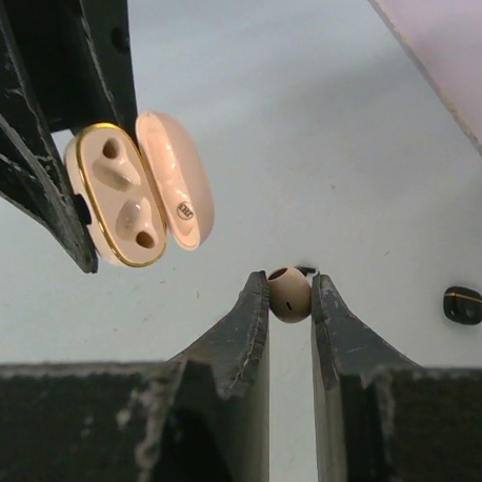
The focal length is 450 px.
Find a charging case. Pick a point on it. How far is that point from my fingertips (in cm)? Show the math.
Where the fingertips would meet: at (293, 283), depth ≈ 14.9 cm
Charging case: at (141, 184), depth ≈ 16.6 cm
Forward = object depth - fingertip depth = 16.6 - 14.9 = 1.7 cm
Right of the fingertips ≈ -5.6 cm
Down from the fingertips ≈ -3.4 cm
Total distance = √(forward² + right² + down²) = √(1.7² + (-5.6)² + (-3.4)²) = 6.8 cm
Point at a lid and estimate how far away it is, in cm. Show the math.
Pixel: (168, 149)
Edges: (156, 113), (201, 242)
Span in pixels = √((201 - 156)² + (242 - 113)²) = 137 px
Physical span ≈ 4.8 cm
Depth = focal length · physical span / span in pixels = 450 · 4.8 / 137 = 15.8 cm
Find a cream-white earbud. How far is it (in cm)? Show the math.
Pixel: (286, 281)
Edges: (287, 267), (292, 322)
Span in pixels = √((292 - 287)² + (322 - 267)²) = 55 px
Physical span ≈ 1.7 cm
Depth = focal length · physical span / span in pixels = 450 · 1.7 / 55 = 13.9 cm
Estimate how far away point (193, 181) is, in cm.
16.2
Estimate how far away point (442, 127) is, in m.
0.664
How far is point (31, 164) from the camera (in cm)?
16.2
